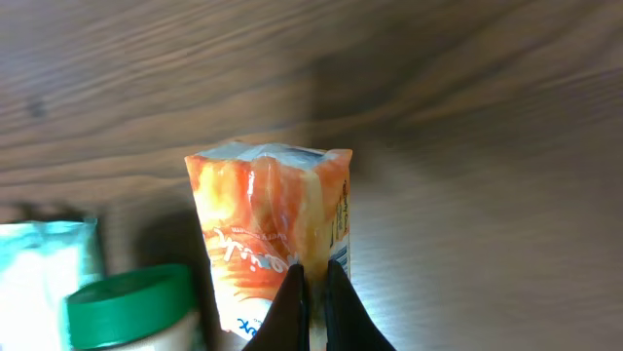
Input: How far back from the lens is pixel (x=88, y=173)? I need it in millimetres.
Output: 229 mm
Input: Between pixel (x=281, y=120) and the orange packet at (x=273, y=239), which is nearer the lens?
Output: The orange packet at (x=273, y=239)
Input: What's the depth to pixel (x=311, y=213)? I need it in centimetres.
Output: 8.5 cm
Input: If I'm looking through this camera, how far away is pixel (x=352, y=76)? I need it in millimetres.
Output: 192 mm
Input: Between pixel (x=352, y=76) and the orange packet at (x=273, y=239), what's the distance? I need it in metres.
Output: 0.131 m
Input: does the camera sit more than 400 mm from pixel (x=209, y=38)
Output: No
